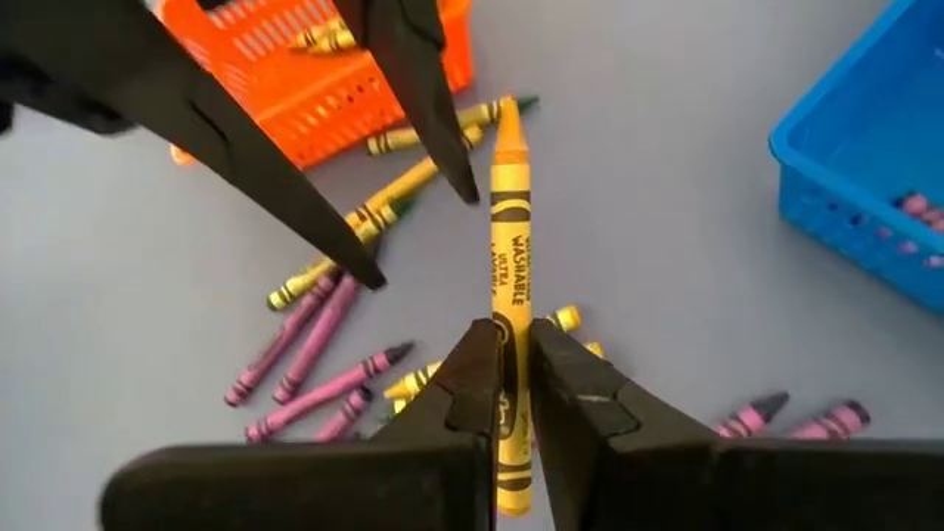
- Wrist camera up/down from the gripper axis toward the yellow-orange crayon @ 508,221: Up
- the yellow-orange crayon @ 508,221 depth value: 99mm
